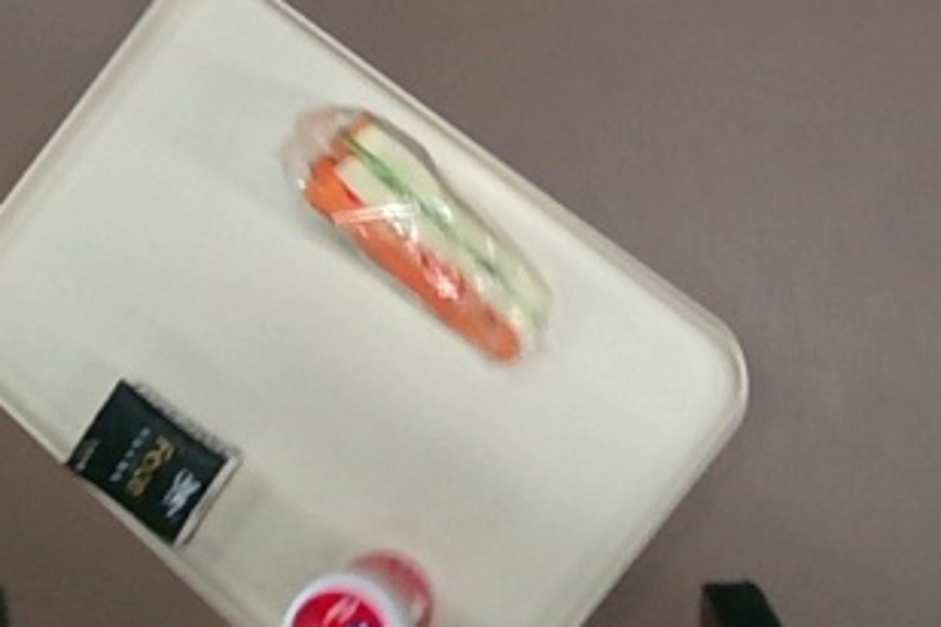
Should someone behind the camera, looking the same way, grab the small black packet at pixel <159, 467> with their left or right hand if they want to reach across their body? Right
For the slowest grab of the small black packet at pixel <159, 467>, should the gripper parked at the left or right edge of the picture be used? Right
